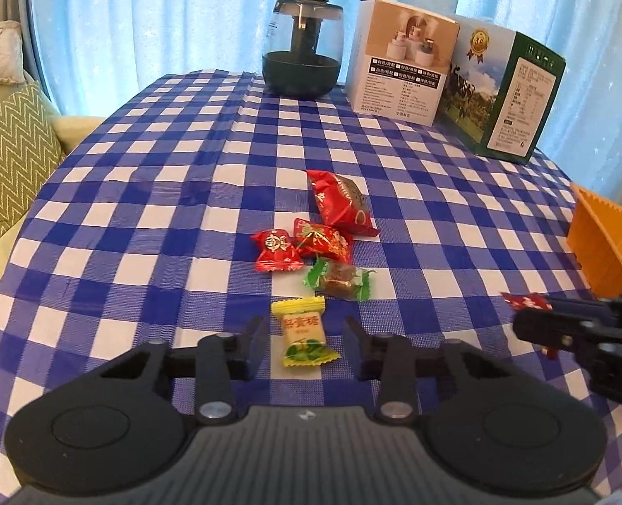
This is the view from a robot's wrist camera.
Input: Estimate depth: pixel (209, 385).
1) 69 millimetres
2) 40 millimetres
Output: 1)
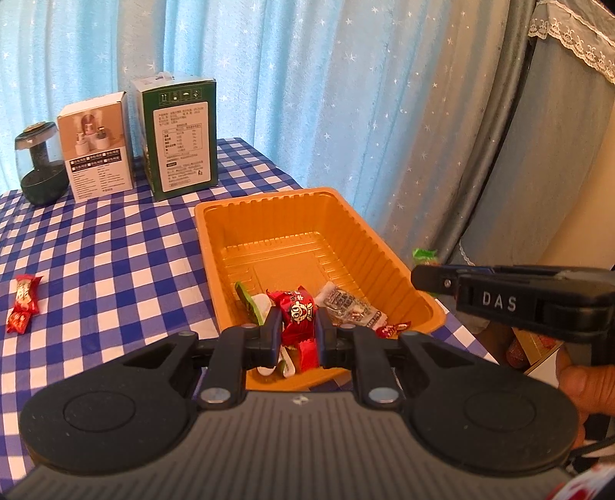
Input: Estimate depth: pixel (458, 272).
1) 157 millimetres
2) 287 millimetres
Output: 1)
